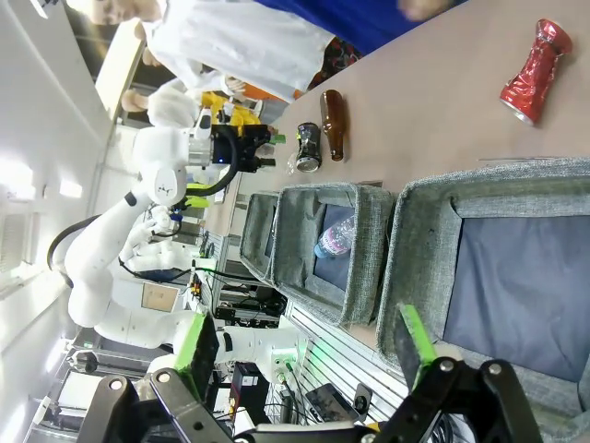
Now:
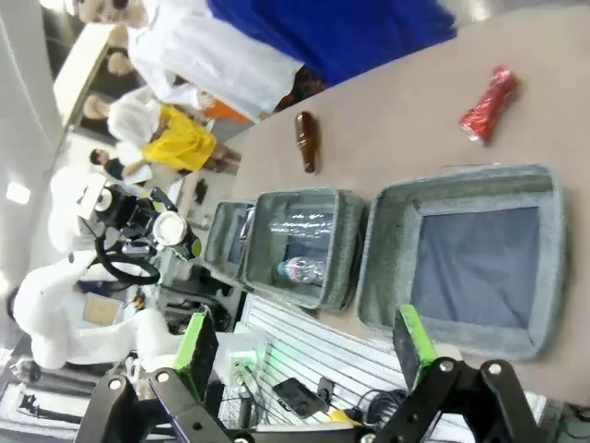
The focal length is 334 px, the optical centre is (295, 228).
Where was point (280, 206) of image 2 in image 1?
[308, 200]
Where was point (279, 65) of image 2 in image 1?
[307, 40]
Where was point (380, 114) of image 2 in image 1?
[410, 89]
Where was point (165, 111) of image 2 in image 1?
[205, 97]
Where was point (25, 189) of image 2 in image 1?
[77, 185]
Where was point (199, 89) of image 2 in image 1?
[226, 74]
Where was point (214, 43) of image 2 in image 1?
[232, 26]
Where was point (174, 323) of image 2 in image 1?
[230, 306]
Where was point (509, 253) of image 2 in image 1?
[565, 276]
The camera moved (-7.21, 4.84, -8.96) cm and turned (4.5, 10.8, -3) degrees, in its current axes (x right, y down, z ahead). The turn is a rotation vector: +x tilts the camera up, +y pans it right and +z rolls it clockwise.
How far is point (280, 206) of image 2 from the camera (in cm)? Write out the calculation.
Match in image 1: (308, 200)
Lens distortion: small
Corrected for the turn = (308, 200) rotated by (-4.5, -10.8, 3) degrees = (245, 225)
Disparity in x = 245 - 280 = -35 px
Pixels from centre = 245 - 295 = -50 px
Depth = (focal length * move right - pixels from centre * move ahead) / disparity = (334 * (-7.21) - (-50) * (-8.96)) / (-35) = (-2408.14 - 448) / (-35) = -2856.14 / (-35) = 81.6 cm
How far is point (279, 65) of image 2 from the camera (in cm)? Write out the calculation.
Match in image 1: (307, 40)
Lens distortion: too large to triangulate
Estimated depth ~ 121.4 cm
